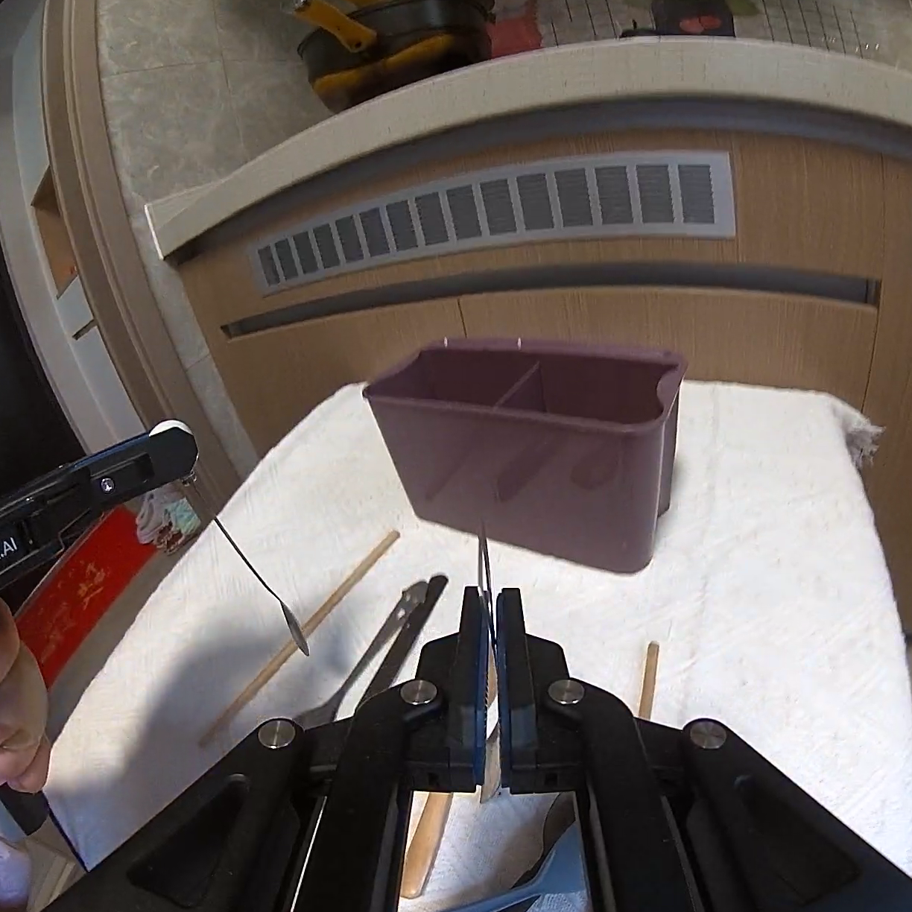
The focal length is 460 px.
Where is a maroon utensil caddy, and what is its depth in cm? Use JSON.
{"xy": [551, 444], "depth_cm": 22.3}
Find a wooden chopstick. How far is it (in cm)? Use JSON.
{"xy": [318, 615], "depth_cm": 27.6}
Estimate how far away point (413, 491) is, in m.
0.320
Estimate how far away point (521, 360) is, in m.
0.293
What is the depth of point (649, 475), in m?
0.216
